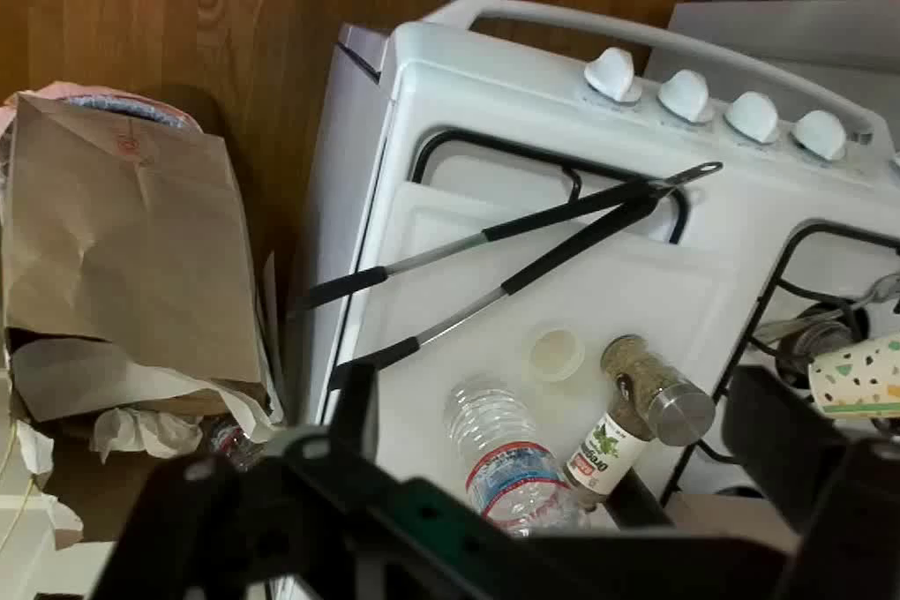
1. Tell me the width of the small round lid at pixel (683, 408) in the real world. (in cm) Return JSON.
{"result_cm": 4.4}
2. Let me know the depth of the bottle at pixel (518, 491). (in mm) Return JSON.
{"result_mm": 376}
